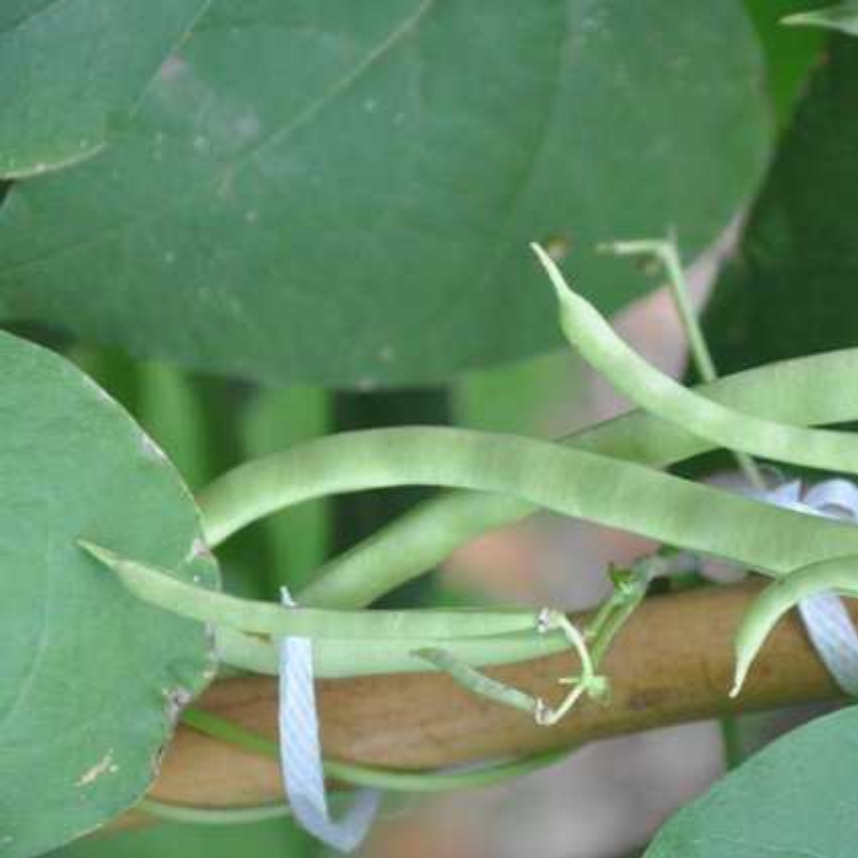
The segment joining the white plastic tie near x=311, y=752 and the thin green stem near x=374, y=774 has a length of 0.6in.
